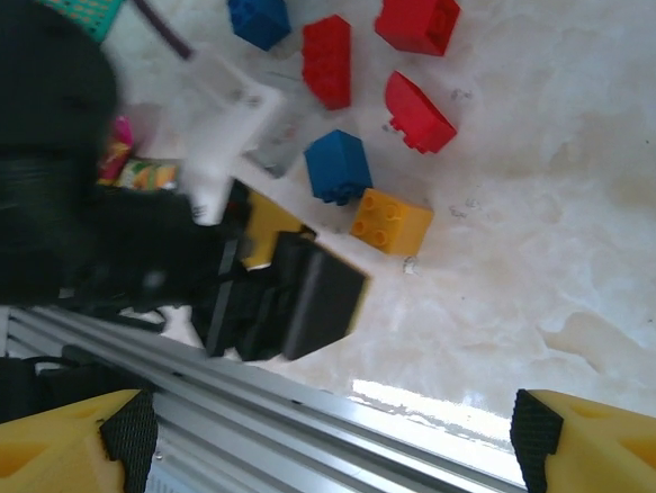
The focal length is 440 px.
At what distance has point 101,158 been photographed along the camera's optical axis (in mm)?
130

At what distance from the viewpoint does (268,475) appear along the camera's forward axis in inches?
14.33

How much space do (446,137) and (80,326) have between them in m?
0.525

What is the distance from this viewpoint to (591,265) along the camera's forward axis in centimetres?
23.3

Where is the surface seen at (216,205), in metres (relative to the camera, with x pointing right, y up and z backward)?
(-0.052, 0.019, -0.207)

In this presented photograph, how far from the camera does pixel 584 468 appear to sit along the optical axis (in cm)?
6.8

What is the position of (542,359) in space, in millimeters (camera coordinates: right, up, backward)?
(120, -63, -245)

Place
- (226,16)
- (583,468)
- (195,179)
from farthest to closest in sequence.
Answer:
(226,16) → (195,179) → (583,468)

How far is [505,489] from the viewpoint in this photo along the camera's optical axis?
0.253m

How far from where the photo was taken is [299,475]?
343 millimetres

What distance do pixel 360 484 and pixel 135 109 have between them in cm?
45.7

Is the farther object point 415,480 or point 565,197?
point 415,480

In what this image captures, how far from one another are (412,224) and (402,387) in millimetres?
111

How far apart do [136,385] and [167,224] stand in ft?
1.145

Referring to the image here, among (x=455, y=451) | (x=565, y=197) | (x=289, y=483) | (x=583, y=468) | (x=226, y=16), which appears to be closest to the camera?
(x=583, y=468)

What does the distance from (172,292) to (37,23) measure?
11.5 cm

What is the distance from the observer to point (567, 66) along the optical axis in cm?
24.3

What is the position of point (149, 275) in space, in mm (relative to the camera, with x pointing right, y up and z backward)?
(-78, -12, -192)

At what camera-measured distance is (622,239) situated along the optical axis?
0.738 feet

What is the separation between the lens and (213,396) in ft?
1.358

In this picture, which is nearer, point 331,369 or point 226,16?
point 331,369

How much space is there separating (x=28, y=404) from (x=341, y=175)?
1.256 feet

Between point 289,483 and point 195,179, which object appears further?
point 289,483
